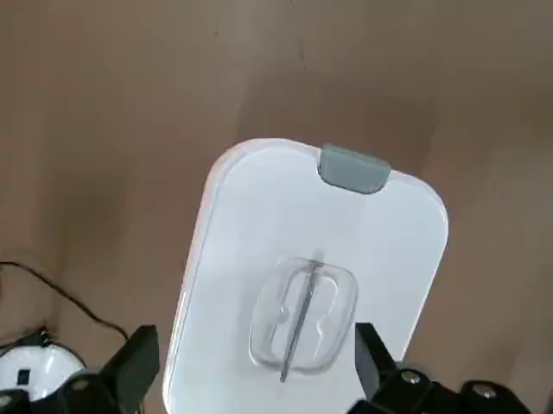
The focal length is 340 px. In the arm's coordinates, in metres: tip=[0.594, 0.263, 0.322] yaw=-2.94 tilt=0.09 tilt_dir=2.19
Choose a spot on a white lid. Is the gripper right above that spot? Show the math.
White lid: at (268, 216)
Going straight down, the gripper lands at: (262, 234)
Gap right in the picture ≈ 0.006 m
Gap up in the picture ≈ 0.017 m
Picture right, in the arm's axes = (cos(yaw), sin(yaw)) = (cos(-2.94), sin(-2.94)) = (-0.980, -0.200)
Picture up, in the arm's axes = (-sin(yaw), cos(yaw)) = (0.200, -0.980)
Move = gap right * picture right + gap up * picture up = 0.006 * (-0.980, -0.200) + 0.017 * (0.200, -0.980) = (-0.002, -0.018) m
Goal = tip + move = (0.594, 0.263) + (-0.002, -0.018) = (0.592, 0.245) m
Length of the move = sqrt((-0.002)^2 + (-0.018)^2) = 0.018 m
Lined up (within 0.02 m)? 0.018 < 0.02, so yes
